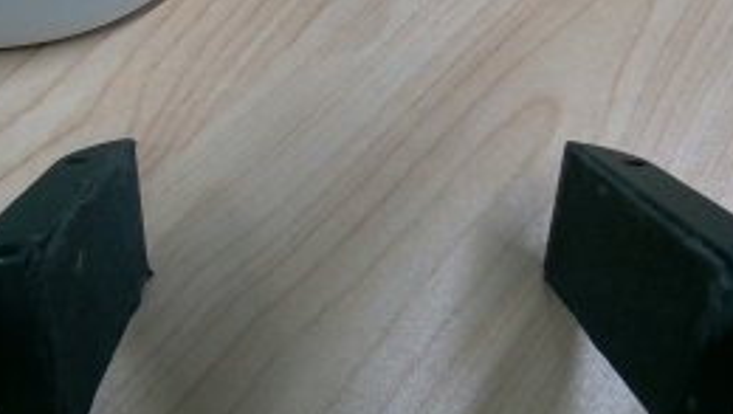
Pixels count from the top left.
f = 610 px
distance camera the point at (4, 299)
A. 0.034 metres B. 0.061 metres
B
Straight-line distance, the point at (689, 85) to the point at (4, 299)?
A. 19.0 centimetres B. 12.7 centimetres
B
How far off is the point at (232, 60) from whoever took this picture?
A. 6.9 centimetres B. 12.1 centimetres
B
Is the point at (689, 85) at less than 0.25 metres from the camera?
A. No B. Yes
B
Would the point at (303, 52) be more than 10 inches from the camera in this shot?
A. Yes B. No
B
